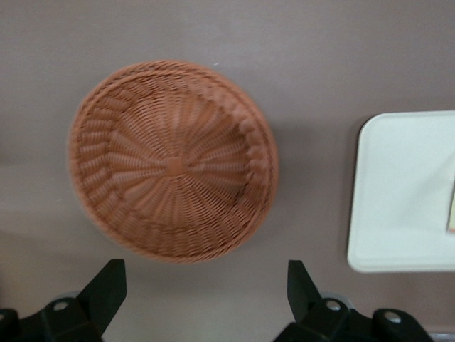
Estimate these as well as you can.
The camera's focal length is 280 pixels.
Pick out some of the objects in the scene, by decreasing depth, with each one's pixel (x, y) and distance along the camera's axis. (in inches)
- brown wicker basket: [173, 161], 16.8 in
- white plastic tray: [404, 182], 16.7 in

